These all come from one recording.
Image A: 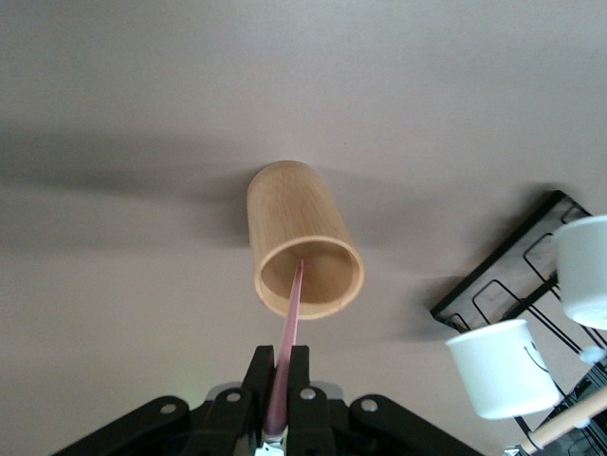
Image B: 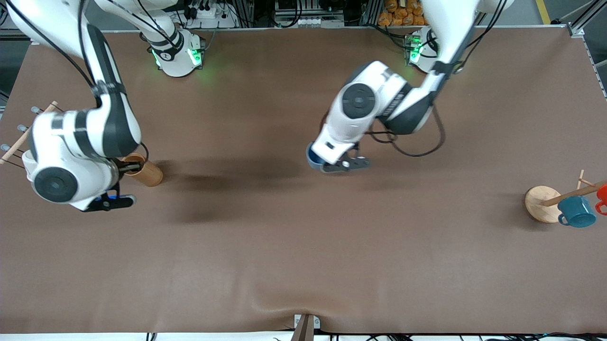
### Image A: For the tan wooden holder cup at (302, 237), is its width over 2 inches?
Yes

